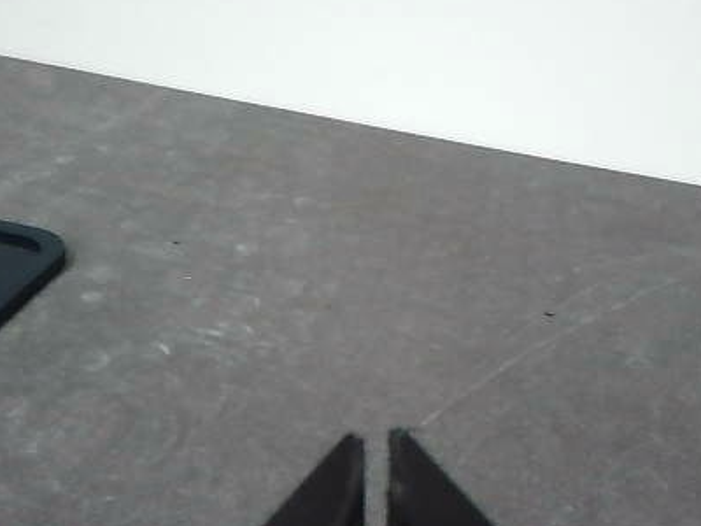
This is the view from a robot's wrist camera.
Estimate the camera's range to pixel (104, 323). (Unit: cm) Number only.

39.4

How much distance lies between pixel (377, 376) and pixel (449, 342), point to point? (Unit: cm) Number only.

5.5

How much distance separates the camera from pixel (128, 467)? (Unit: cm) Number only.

31.1

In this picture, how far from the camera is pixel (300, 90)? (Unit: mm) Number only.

726

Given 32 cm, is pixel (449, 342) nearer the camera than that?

No.

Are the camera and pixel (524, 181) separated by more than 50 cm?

Yes.

